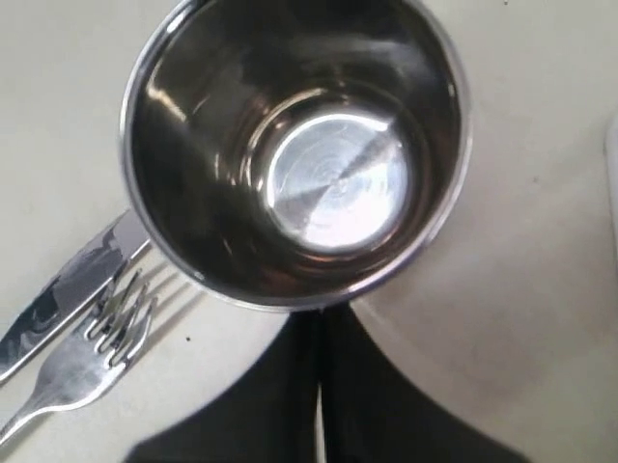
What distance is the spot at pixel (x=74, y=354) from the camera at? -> I'd estimate 17.8 cm.
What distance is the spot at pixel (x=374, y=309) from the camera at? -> I'd estimate 15.9 cm.
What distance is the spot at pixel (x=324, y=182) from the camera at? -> I'd estimate 14.9 cm.
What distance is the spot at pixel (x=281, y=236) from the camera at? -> I'd estimate 14.9 cm.
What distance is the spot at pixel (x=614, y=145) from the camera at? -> I'd estimate 14.7 cm.
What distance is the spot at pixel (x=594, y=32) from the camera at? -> I'd estimate 15.3 cm.
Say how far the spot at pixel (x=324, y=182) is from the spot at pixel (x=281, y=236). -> That's roughly 2.2 cm.
